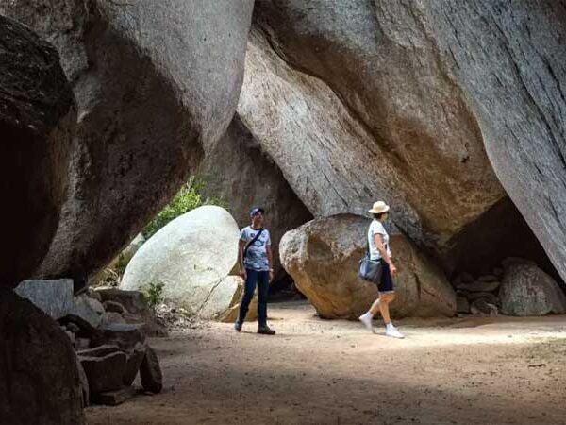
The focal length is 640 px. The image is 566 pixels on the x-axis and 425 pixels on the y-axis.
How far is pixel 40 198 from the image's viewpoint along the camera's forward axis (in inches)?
92.0

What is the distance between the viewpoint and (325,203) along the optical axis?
11.9 m

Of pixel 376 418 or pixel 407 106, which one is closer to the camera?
pixel 376 418

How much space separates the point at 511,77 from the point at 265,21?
551 cm

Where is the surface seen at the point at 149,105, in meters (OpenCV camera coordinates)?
(-1.16, -0.93, 5.56)

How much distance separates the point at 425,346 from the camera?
24.2 ft

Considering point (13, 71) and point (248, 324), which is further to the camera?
point (248, 324)

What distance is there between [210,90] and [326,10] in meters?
3.50

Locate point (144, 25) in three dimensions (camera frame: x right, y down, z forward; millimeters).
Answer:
(-1175, -1592, 5430)

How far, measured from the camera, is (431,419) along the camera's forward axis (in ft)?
13.4

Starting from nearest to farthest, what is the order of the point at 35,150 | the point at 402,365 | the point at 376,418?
the point at 35,150 < the point at 376,418 < the point at 402,365

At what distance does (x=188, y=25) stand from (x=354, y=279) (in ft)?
18.4

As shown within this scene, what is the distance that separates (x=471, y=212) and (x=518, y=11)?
6422 millimetres

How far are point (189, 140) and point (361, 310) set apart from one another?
218 inches

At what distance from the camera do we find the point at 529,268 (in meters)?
11.5

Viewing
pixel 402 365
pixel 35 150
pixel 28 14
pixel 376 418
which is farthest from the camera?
pixel 402 365

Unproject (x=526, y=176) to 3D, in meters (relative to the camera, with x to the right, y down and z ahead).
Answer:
(2.00, -0.30, 5.24)

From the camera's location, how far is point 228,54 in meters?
6.93

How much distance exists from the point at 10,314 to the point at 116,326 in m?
3.12

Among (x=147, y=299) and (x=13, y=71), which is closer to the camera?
(x=13, y=71)

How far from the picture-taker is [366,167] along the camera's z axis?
36.7 ft

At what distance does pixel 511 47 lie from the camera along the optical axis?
15.0 feet

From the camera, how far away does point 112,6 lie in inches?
205
